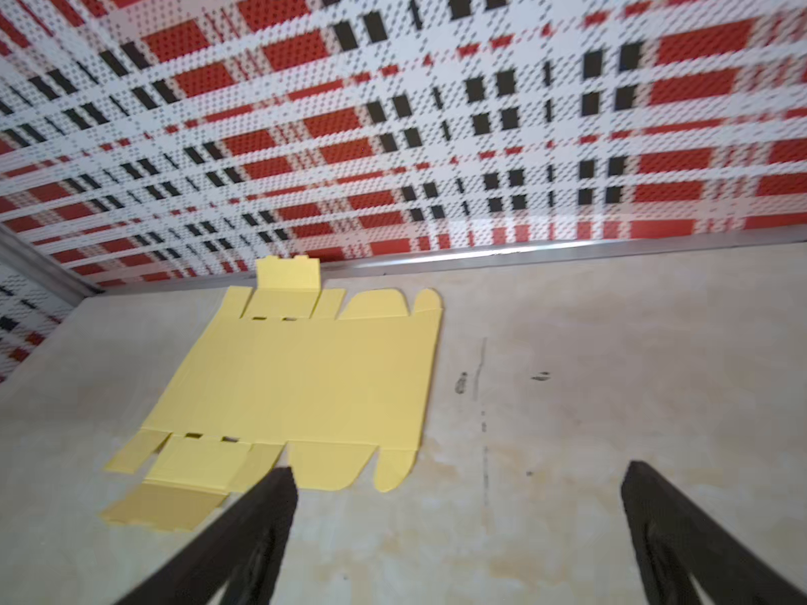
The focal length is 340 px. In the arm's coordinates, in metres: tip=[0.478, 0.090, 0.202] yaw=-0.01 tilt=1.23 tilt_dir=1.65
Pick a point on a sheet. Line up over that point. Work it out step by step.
Sheet: at (299, 378)
Spot straight below the gripper: (521, 574)
Offset right in the picture: about -0.225 m
Offset up in the picture: about 0.173 m
Picture right, in the arm's axes = (cos(yaw), sin(yaw)) = (cos(-0.01), sin(-0.01)) = (1.000, -0.010)
Picture up, in the arm's axes = (-sin(yaw), cos(yaw)) = (0.010, 1.000)
Move = offset right * picture right + offset up * picture up = -0.225 * (1.000, -0.010) + 0.173 * (0.010, 1.000) = (-0.223, 0.175) m
Target = tip + move = (0.478, 0.090) + (-0.223, 0.175) = (0.255, 0.265) m
Length of the move = sqrt((-0.223)^2 + 0.175^2) = 0.283 m
Lined up before the move (within 0.02 m)? 0.283 >= 0.02, so no
